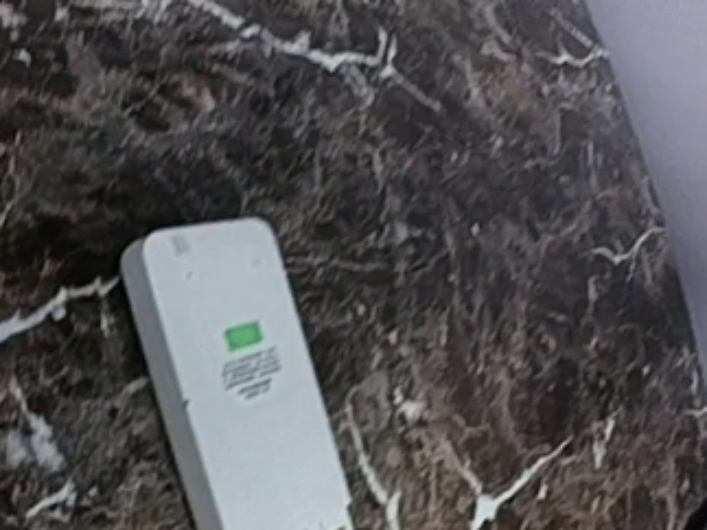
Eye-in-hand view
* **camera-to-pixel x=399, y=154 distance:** 35.7 centimeters
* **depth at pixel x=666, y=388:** 55.3 centimeters
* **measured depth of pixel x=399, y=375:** 31.0 centimeters
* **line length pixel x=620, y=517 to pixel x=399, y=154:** 27.0 centimeters
